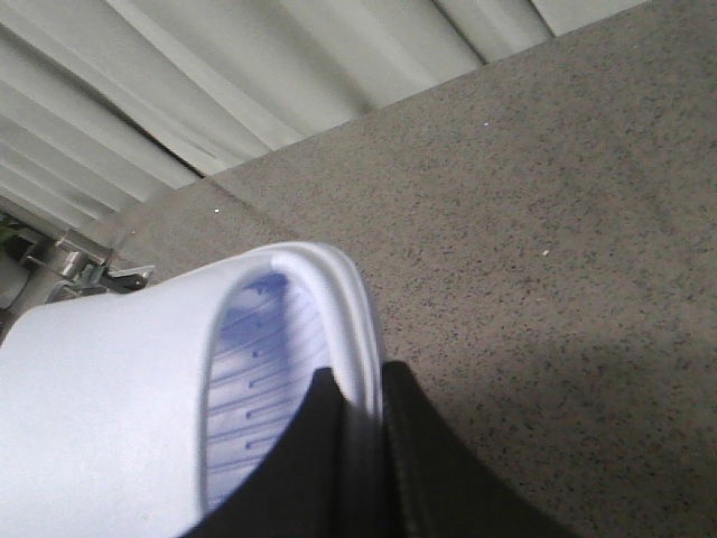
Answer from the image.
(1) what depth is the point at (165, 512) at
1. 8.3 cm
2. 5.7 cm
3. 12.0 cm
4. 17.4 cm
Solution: 3
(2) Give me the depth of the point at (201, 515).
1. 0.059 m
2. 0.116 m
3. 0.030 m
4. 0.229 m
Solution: 2
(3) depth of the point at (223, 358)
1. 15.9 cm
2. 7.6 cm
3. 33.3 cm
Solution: 1
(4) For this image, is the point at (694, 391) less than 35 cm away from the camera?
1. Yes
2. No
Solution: 1
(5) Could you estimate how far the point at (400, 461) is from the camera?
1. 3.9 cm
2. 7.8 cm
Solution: 2
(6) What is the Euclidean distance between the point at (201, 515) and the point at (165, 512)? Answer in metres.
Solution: 0.011 m.
